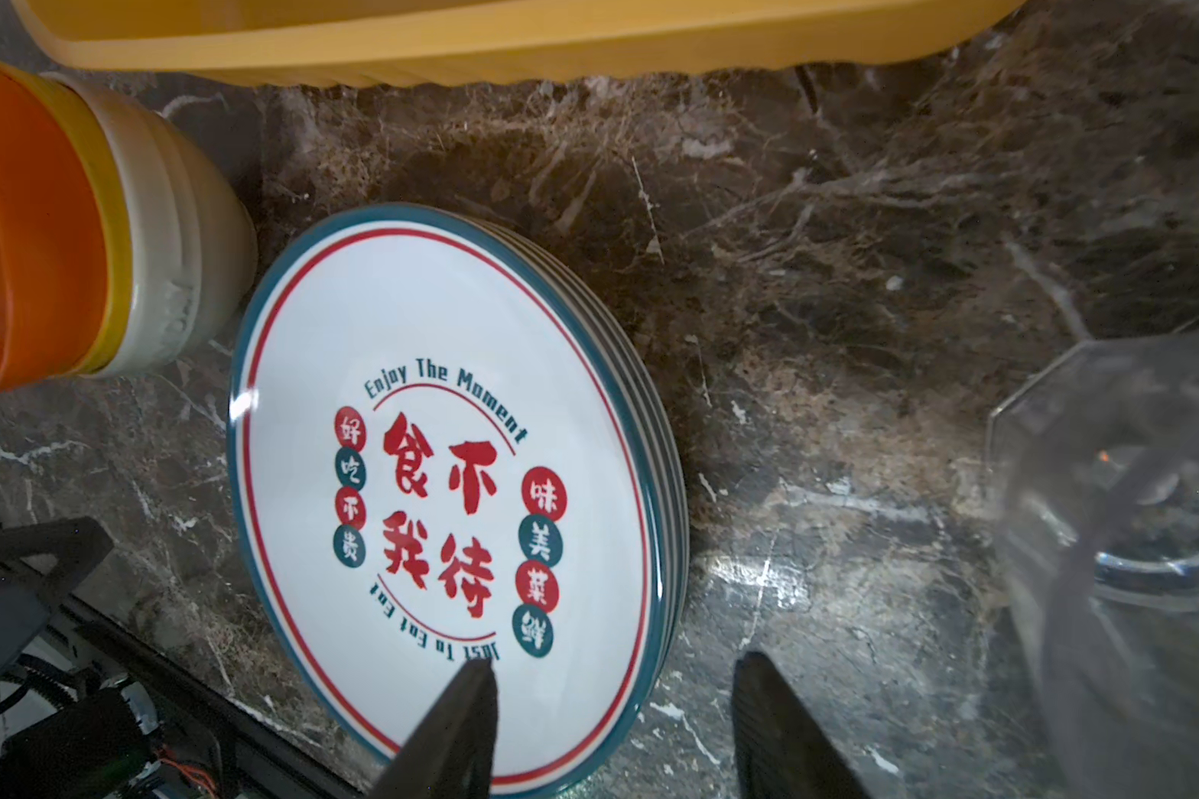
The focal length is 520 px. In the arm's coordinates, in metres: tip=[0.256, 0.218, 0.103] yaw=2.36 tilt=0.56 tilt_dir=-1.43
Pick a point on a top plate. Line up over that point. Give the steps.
Top plate: pixel (441, 472)
Where the gripper would land: (731, 511)
Offset right in the image ~ -0.108 m
Offset up in the image ~ 0.005 m
Image right, in the arm's axes = (cos(yaw), sin(yaw)) = (cos(2.36), sin(2.36)) = (-0.710, 0.704)
Image up, in the arm's axes = (-sin(yaw), cos(yaw)) = (-0.704, -0.710)
Move = offset right * image right + offset up * image up = -0.108 * (-0.710, 0.704) + 0.005 * (-0.704, -0.710) = (0.073, -0.080) m
Goal = tip + move = (0.256, 0.218) + (0.073, -0.080) = (0.329, 0.138) m
Distance to move = sqrt(0.073**2 + (-0.080)**2) = 0.108 m
Lined up before moving (within 0.02 m)? 0.108 >= 0.02, so no
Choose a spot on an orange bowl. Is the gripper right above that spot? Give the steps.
Orange bowl: pixel (23, 284)
Where the gripper would land: (731, 511)
Offset right in the image ~ -0.208 m
Offset up in the image ~ 0.072 m
Image right, in the arm's axes = (cos(yaw), sin(yaw)) = (cos(2.36), sin(2.36)) = (-0.710, 0.704)
Image up, in the arm's axes = (-sin(yaw), cos(yaw)) = (-0.704, -0.710)
Move = offset right * image right + offset up * image up = -0.208 * (-0.710, 0.704) + 0.072 * (-0.704, -0.710) = (0.097, -0.198) m
Goal = tip + move = (0.256, 0.218) + (0.097, -0.198) = (0.353, 0.020) m
Distance to move = sqrt(0.097**2 + (-0.198)**2) = 0.220 m
Lined up (within 0.02 m)? 0.220 >= 0.02, so no
